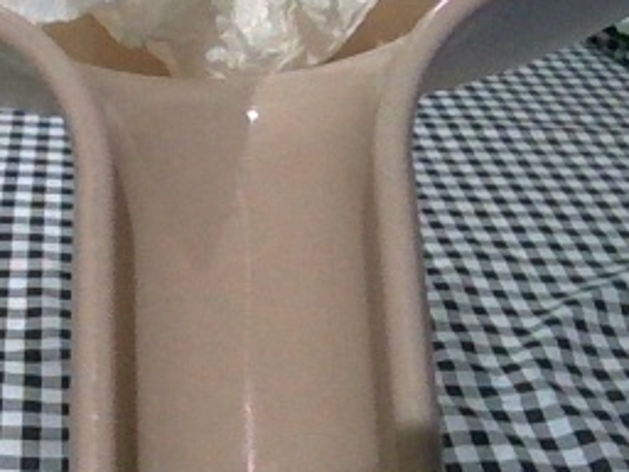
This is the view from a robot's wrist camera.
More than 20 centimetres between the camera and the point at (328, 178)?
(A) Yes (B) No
B
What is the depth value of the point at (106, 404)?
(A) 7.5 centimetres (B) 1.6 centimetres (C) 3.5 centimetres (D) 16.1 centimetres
A
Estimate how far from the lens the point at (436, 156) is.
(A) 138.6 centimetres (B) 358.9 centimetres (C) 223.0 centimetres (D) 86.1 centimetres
D
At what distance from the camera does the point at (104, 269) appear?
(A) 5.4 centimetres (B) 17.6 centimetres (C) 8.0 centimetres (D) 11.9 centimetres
C
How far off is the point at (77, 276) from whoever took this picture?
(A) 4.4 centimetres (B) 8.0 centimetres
B
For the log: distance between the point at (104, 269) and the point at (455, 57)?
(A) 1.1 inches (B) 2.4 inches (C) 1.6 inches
C
